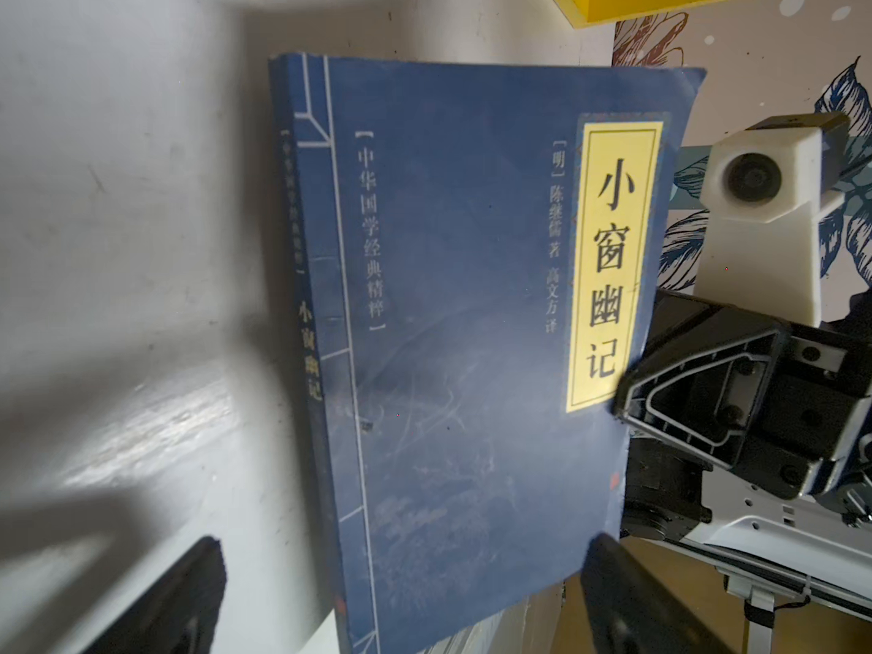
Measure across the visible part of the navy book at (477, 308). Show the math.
Real size ≈ 18.1 cm
Edges: (465, 625), (487, 66)
Apparent size = √((487 - 465)² + (625 - 66)²) = 559 px
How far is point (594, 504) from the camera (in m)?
0.18
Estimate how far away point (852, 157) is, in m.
0.51
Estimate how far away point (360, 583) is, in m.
0.13
